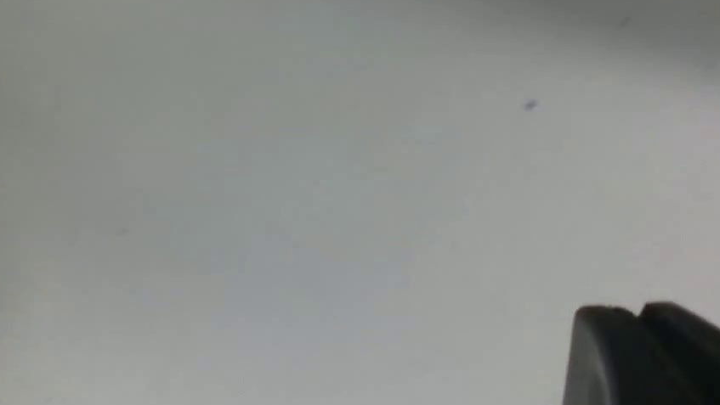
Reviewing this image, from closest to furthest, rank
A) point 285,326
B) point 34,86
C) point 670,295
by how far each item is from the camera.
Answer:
1. point 670,295
2. point 285,326
3. point 34,86

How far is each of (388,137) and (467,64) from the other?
1.77 inches

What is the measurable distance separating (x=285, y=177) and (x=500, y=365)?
0.122 m

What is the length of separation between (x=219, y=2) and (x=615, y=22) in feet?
0.581

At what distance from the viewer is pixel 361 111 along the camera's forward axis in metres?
0.334

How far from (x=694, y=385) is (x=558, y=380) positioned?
21.8cm

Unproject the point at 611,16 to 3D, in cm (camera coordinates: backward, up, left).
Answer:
(-30.0, 7.1, -9.6)

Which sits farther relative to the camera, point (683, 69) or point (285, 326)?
point (285, 326)

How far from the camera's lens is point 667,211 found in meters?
0.291

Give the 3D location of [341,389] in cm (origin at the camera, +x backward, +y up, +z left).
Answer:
(-33.0, -8.0, 0.8)

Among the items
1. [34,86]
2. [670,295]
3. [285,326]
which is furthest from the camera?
[34,86]

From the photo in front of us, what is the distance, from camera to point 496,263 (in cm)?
31.1

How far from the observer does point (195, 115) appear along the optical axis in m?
0.362

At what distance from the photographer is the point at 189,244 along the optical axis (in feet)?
1.176

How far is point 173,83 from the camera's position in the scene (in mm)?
368

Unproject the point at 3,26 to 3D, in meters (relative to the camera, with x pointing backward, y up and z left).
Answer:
(-0.408, 0.095, 0.192)

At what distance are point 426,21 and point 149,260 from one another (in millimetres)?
170

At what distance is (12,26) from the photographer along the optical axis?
15.97 inches

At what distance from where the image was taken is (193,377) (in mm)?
353

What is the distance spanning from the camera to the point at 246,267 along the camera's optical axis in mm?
348

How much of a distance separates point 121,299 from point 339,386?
0.117 m

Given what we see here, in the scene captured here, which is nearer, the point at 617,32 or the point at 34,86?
the point at 617,32

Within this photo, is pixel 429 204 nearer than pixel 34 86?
Yes
